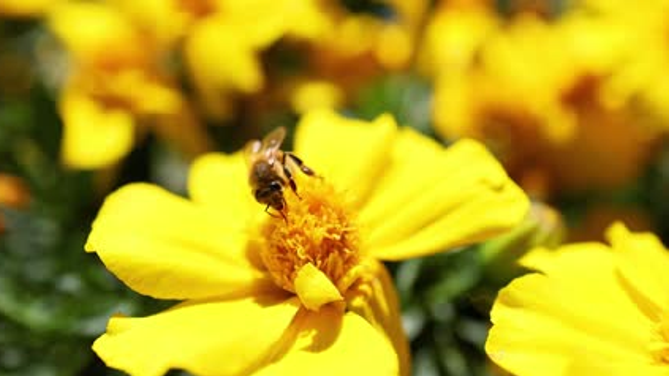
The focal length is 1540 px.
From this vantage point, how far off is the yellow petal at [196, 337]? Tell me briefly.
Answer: 17.9 cm.
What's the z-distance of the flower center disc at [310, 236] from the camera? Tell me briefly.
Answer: About 19.3 cm.
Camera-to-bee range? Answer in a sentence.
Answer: It's roughly 19.4 cm from the lens.
